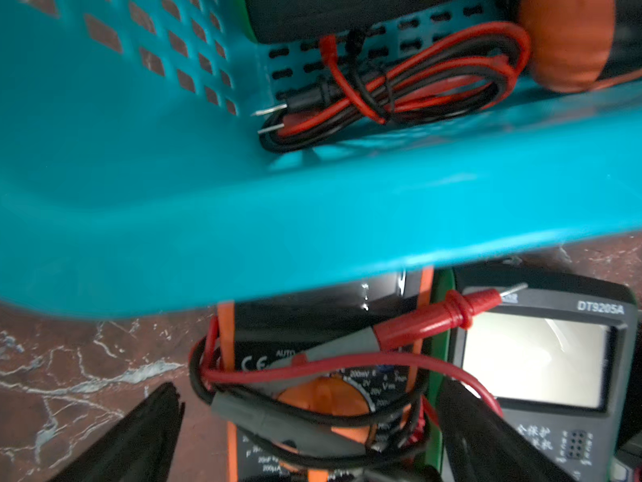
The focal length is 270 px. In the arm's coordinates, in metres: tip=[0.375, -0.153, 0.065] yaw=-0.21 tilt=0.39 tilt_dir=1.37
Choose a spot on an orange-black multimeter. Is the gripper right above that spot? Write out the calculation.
Orange-black multimeter: pixel (325, 394)
Spot straight below the gripper: (309, 392)
Offset right in the image ~ 0.006 m
Offset up in the image ~ -0.005 m
Image right, in the arm's axes = (cos(yaw), sin(yaw)) = (cos(-0.21), sin(-0.21)) = (0.978, -0.208)
Image up, in the arm's axes = (-sin(yaw), cos(yaw)) = (0.208, 0.978)
Move = offset right * image right + offset up * image up = 0.006 * (0.978, -0.208) + (-0.005) * (0.208, 0.978) = (0.005, -0.006) m
Target = tip + move = (0.375, -0.153) + (0.005, -0.006) = (0.380, -0.159) m
Length of the move = sqrt(0.005**2 + (-0.006)**2) = 0.008 m
Lined up (within 0.02 m)? 0.008 < 0.02, so yes
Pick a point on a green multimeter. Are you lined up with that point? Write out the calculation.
Green multimeter: pixel (541, 362)
Spot straight below the gripper: (309, 392)
Offset right in the image ~ 0.101 m
Offset up in the image ~ -0.002 m
Image right, in the arm's axes = (cos(yaw), sin(yaw)) = (cos(-0.21), sin(-0.21)) = (0.978, -0.208)
Image up, in the arm's axes = (-sin(yaw), cos(yaw)) = (0.208, 0.978)
Move = offset right * image right + offset up * image up = 0.101 * (0.978, -0.208) + (-0.002) * (0.208, 0.978) = (0.098, -0.023) m
Target = tip + move = (0.375, -0.153) + (0.098, -0.023) = (0.473, -0.176) m
Length of the move = sqrt(0.098**2 + (-0.023)**2) = 0.101 m
Lined up (within 0.02 m)? 0.101 >= 0.02, so no
